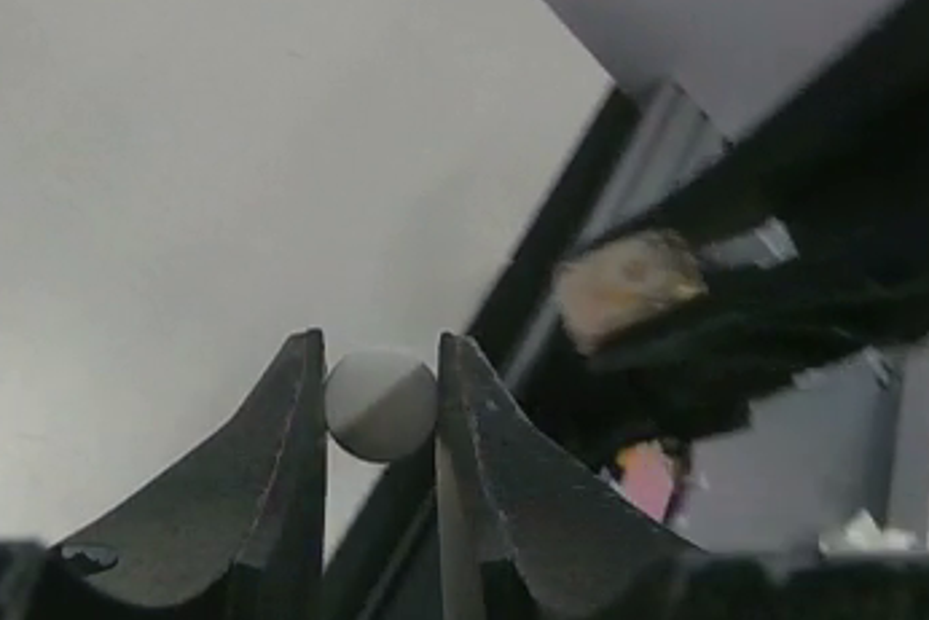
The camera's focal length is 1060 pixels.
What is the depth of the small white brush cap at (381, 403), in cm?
13.2
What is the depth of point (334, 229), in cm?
59.0
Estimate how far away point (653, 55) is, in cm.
83.3
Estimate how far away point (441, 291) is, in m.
0.619
